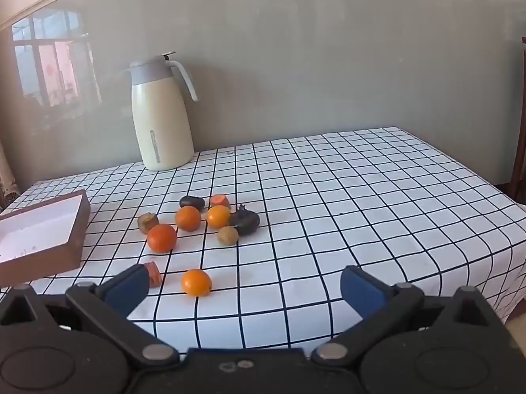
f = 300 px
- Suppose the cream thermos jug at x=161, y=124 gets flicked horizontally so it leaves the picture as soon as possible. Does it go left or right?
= left
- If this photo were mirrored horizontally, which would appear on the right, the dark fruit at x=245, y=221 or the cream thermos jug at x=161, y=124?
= the cream thermos jug
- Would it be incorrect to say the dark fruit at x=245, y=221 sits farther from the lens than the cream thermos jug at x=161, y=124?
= yes
